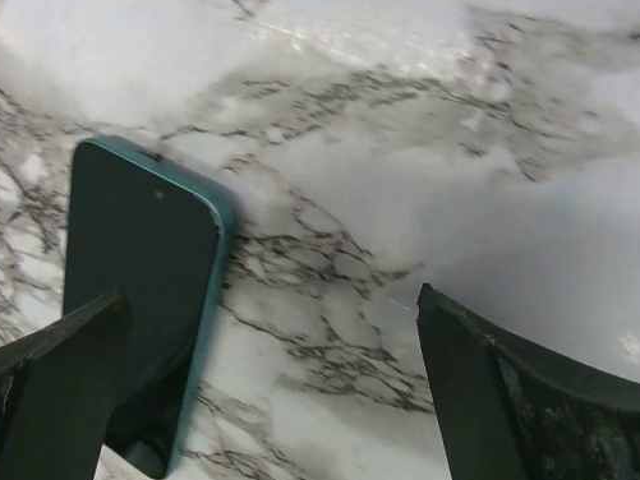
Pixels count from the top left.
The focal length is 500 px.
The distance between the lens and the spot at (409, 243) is 151 mm.
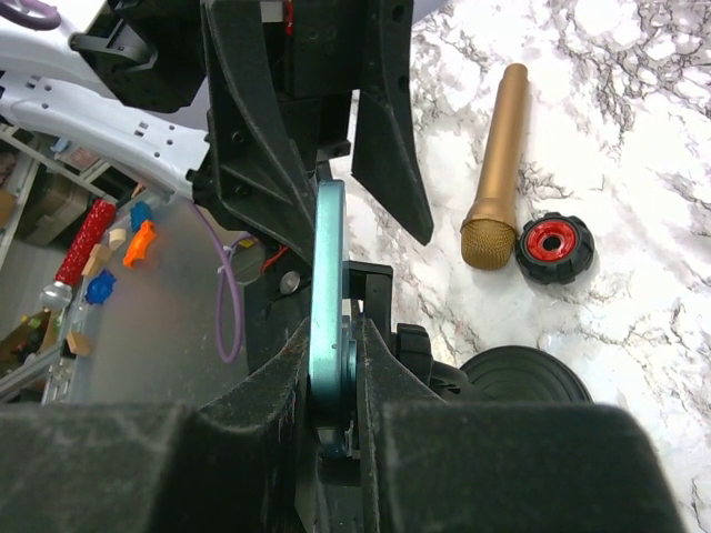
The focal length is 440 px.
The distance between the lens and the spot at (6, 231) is 2066 mm.
